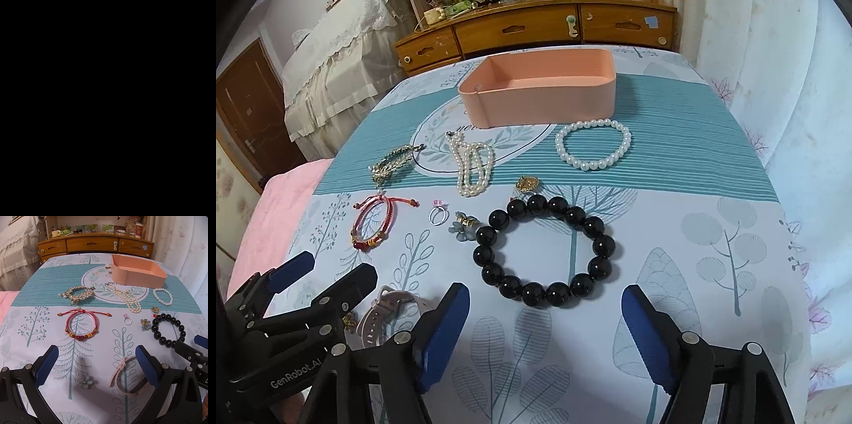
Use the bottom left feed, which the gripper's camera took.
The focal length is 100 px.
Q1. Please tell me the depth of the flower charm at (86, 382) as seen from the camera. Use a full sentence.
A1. Seen from the camera, the flower charm at (86, 382) lies at a depth of 119 mm.

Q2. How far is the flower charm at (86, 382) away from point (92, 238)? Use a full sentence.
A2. The distance of the flower charm at (86, 382) from point (92, 238) is about 995 mm.

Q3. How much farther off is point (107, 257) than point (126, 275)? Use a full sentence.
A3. Measured from the camera, point (107, 257) sits behind point (126, 275) by 152 mm.

